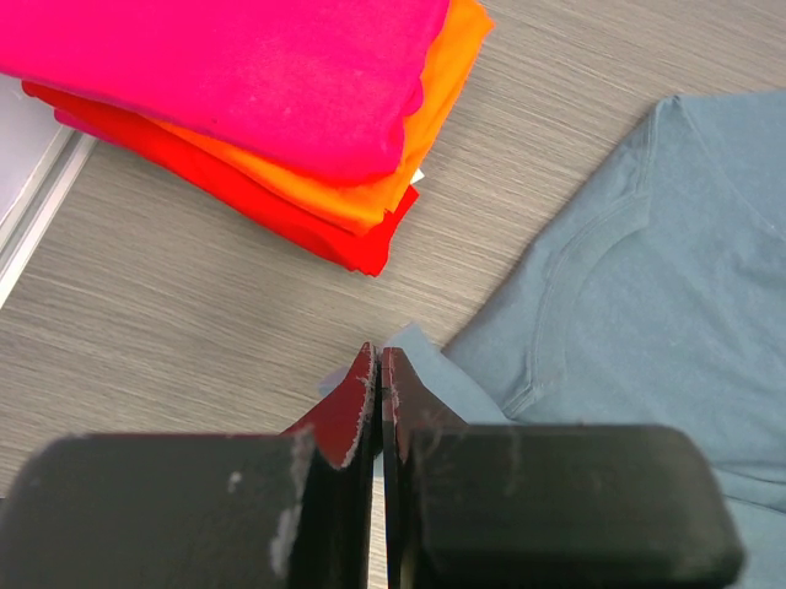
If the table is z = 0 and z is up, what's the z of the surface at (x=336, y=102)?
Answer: Its height is 13.1 centimeters.
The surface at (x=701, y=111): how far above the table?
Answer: It's 0.0 centimeters up.
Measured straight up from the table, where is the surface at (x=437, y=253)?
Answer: Its height is 0.0 centimeters.
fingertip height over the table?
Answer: The drop is 20.9 centimeters.
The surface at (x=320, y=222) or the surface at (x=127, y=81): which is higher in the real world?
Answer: It's the surface at (x=127, y=81).
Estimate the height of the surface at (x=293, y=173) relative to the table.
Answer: Its height is 10.4 centimeters.
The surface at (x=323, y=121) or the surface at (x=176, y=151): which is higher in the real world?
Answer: It's the surface at (x=323, y=121).
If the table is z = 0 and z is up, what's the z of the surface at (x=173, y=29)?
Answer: It's 13.5 centimeters up.
